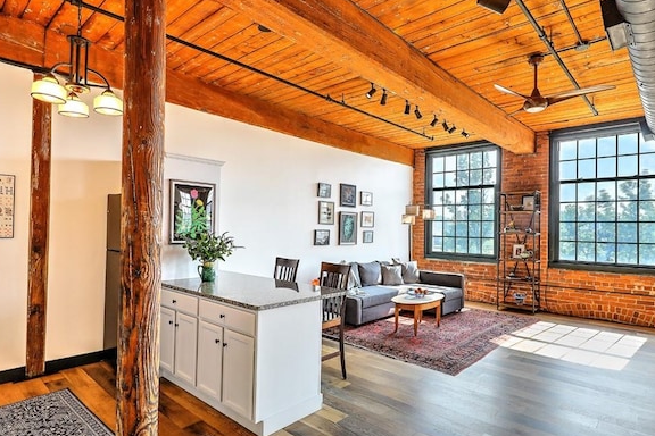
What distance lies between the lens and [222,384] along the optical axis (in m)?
2.93

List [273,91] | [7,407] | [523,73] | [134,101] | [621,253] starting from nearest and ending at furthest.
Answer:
[134,101], [7,407], [523,73], [273,91], [621,253]

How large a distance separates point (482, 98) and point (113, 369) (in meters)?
5.33

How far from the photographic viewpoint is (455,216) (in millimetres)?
8032

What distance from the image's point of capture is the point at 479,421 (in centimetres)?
287

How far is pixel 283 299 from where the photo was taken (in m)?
2.90

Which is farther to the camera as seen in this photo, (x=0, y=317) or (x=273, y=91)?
(x=273, y=91)

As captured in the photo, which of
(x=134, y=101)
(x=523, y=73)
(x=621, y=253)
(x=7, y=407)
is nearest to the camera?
(x=134, y=101)

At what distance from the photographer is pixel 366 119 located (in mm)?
6401

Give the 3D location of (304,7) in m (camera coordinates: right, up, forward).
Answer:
(-0.16, 1.44, 2.69)

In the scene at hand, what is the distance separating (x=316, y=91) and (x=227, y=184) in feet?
5.53

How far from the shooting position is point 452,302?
6.22m

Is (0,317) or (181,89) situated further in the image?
(181,89)

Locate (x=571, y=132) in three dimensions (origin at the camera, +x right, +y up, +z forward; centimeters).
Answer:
(413, 145, 657)

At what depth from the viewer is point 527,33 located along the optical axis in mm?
3480

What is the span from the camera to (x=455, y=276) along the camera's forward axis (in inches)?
263

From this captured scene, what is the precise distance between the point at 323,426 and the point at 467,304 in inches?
204

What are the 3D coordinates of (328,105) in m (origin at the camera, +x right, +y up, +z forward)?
(0.01, 1.64, 5.70)

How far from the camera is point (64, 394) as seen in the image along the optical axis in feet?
10.8

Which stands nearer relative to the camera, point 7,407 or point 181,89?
point 7,407

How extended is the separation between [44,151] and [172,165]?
1103mm

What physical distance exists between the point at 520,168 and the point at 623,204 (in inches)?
66.5

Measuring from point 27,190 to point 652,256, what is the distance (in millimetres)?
8086
